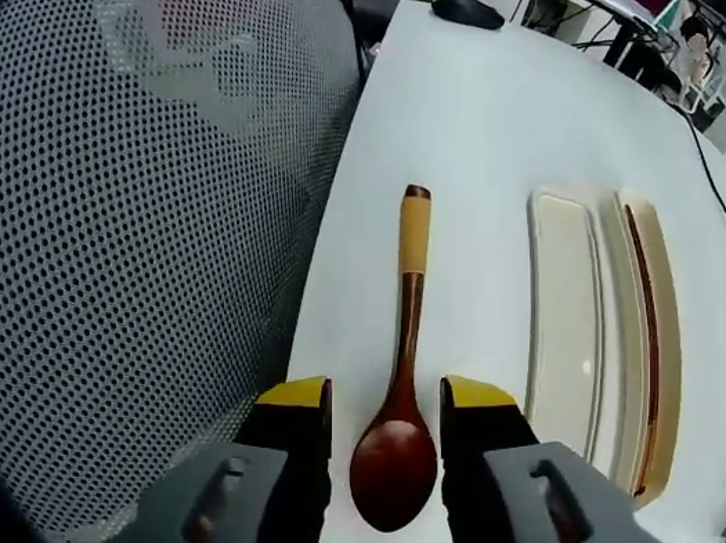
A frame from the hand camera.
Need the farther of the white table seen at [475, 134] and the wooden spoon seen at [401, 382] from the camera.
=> white table
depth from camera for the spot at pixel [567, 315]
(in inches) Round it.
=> 6
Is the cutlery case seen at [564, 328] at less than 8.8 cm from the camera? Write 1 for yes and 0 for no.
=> 0
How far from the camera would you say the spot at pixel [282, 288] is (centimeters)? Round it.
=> 17
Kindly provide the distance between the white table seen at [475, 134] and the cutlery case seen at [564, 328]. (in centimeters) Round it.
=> 15
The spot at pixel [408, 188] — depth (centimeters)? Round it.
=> 17
